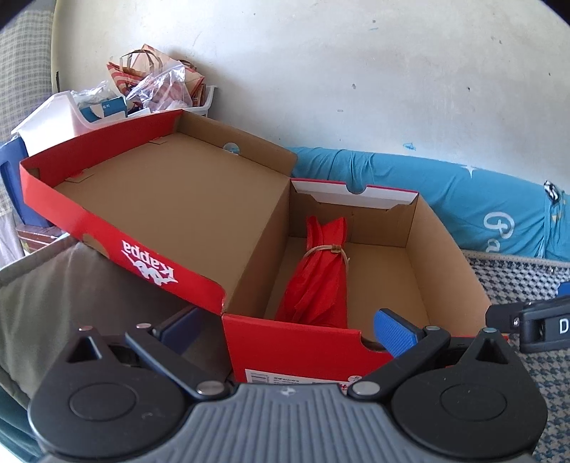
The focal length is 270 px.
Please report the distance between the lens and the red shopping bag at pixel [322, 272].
I'd say 32.7 centimetres.
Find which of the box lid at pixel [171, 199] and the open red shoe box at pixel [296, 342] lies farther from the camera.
The box lid is more distant.
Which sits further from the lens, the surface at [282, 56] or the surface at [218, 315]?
The surface at [282, 56] is deeper.
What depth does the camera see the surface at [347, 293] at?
Depth: 38.3 centimetres.
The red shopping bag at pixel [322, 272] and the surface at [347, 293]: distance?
It's about 8.1 centimetres.
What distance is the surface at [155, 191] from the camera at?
Estimated at 26.8 centimetres.
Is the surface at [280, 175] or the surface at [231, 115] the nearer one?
The surface at [280, 175] is closer to the camera.
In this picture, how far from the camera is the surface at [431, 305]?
The depth is 33.2 centimetres.
